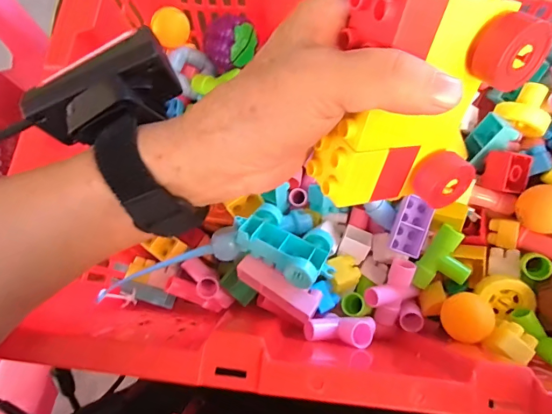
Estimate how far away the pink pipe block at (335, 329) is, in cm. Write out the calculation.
Endpoints: (303, 329), (374, 333)
True size ≈ 5.5 cm
Apparent size = √((374 - 303)² + (333 - 329)²) = 71 px
Focal length ≈ 390 px
Depth = focal length · true size / apparent size = 390 · 5.5 / 71 = 30.2 cm
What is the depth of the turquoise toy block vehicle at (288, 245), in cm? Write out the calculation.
Endpoints: (236, 221), (331, 269)
True size ≈ 8.4 cm
Apparent size = √((331 - 236)² + (269 - 221)²) = 106 px
Depth = focal length · true size / apparent size = 390 · 8.4 / 106 = 30.9 cm
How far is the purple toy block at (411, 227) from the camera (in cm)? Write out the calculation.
Endpoints: (419, 198), (401, 254)
True size ≈ 4.9 cm
Apparent size = √((419 - 401)² + (254 - 198)²) = 59 px
Depth = focal length · true size / apparent size = 390 · 4.9 / 59 = 32.4 cm
